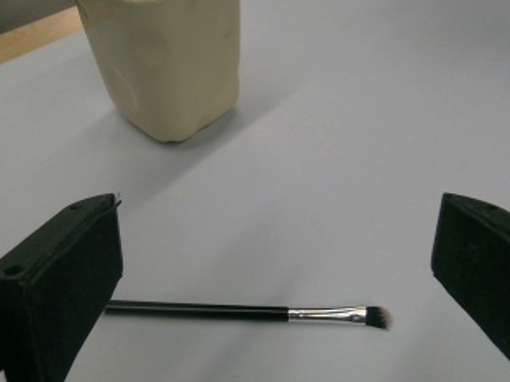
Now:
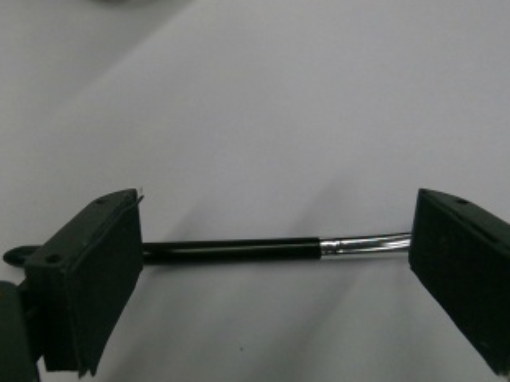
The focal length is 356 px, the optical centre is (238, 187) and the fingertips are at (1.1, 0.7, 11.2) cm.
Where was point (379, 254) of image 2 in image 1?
[333, 321]
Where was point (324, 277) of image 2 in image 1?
[293, 334]
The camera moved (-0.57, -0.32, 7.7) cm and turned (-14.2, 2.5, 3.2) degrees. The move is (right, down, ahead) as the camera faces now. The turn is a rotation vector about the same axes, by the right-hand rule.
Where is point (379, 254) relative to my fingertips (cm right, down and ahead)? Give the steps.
Same point in image 1: (333, 321)
Lens distortion: small
Corrected for the turn = (333, 321) rotated by (14.2, -2.5, -3.2) degrees = (316, 222)
Disparity in x = 316 − 379 = -63 px
Pixels from centre = 316 − 238 = 78 px
Depth = (focal length × move right − pixels from centre × move ahead) / disparity = (356 × (-0.57) − 78 × 7.7) / (-63) = (-202.92 − 600.6) / (-63) = -803.52 / (-63) = 12.8 cm
Right of the camera = (x − centre x) × depth / focal length = (379 − 238) × 12.8 / 356 = 5.1 cm
Down from the camera = (y − centre y) × depth / focal length = (254 − 187) × 12.8 / 356 = 2.4 cm
From the fingertips = (right, down, depth) − fingertips = (5.1, 2.4, 12.8) − (1.1, 0.7, 11.2) = (4.0, 1.7, 1.6) cm
Is that point where the fingertips would close? no
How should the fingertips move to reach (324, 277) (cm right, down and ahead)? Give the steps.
Same point in image 1: (293, 334)
Lens distortion: small
Corrected for the turn = (293, 334) rotated by (14.2, -2.5, -3.2) degrees = (279, 235)
Disparity in x = 279 − 324 = -45 px
Pixels from centre = 279 − 238 = 41 px
Depth = (focal length × move right − pixels from centre × move ahead) / disparity = (356 × (-0.57) − 41 × 7.7) / (-45) = (-202.92 − 315.7) / (-45) = -518.62 / (-45) = 11.5 cm
Right of the camera = (x − centre x) × depth / focal length = (324 − 238) × 11.5 / 356 = 2.8 cm
Down from the camera = (y − centre y) × depth / focal length = (277 − 187) × 11.5 / 356 = 2.9 cm
From the fingertips = (right, down, depth) − fingertips = (2.8, 2.9, 11.5) − (1.1, 0.7, 11.2) = (1.7, 2.2, 0.3) cm
Is that point where the fingertips would close? no
